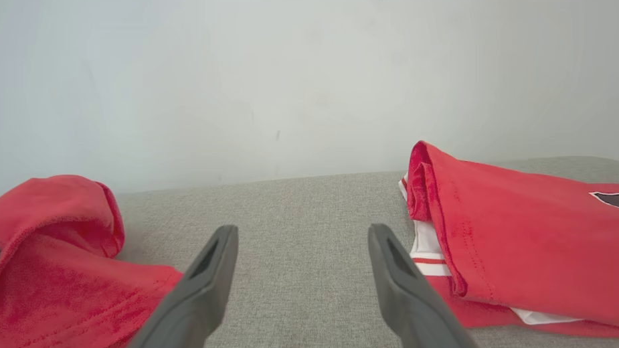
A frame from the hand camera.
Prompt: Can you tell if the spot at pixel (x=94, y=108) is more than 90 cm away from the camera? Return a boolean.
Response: false

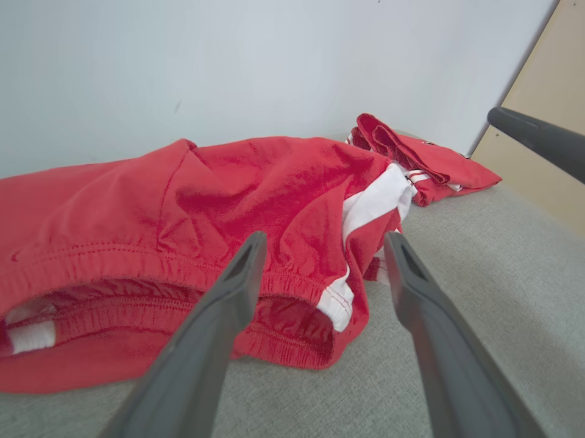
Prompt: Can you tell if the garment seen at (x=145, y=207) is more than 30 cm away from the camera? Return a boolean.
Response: false

